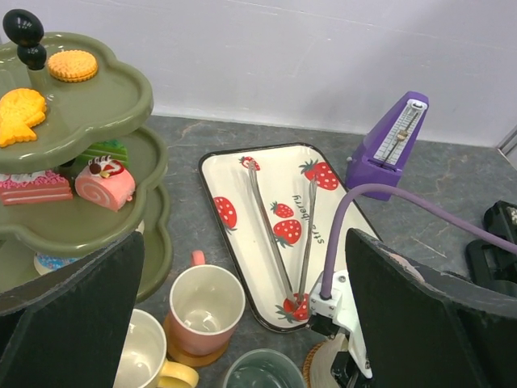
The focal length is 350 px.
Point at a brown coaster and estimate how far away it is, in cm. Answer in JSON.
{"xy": [198, 360], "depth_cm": 42.7}
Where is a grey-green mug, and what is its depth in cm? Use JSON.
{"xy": [264, 369], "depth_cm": 41.0}
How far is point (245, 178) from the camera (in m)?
0.653
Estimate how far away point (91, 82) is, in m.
0.364
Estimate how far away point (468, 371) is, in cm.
6.7
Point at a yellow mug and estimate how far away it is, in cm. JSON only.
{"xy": [145, 371], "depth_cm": 36.9}
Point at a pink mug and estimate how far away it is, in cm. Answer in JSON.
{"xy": [208, 294], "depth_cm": 43.6}
